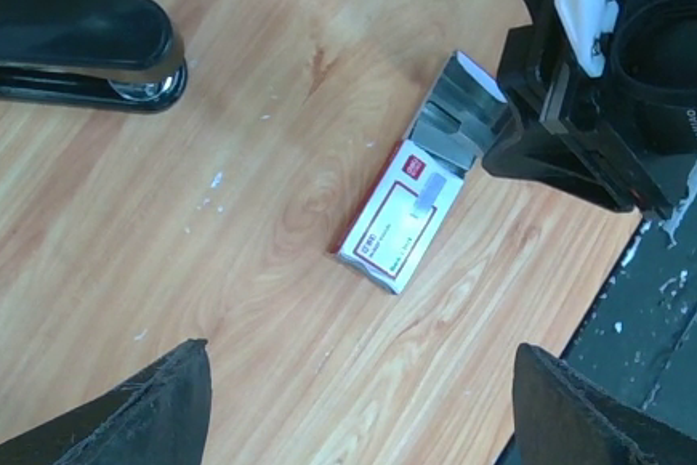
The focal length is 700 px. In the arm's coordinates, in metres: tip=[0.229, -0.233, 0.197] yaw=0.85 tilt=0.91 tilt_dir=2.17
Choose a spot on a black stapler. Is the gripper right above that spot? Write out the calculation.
Black stapler: pixel (26, 44)
Spot straight below the gripper: (236, 303)
Error right in the picture ≈ -0.082 m
Error up in the picture ≈ 0.094 m
Picture right, in the arm's axes = (cos(yaw), sin(yaw)) = (cos(0.85), sin(0.85)) = (0.660, 0.751)
Picture up, in the arm's axes = (-sin(yaw), cos(yaw)) = (-0.751, 0.660)
Move = error right × picture right + error up × picture up = -0.082 × (0.660, 0.751) + 0.094 × (-0.751, 0.660) = (-0.125, 0.000) m
New position = tip + move = (0.229, -0.233) + (-0.125, 0.000) = (0.104, -0.233) m
Length of the move = √((-0.125)² + 0.000²) = 0.125 m
Lined up (within 0.02 m)? 0.125 ≥ 0.02, so no
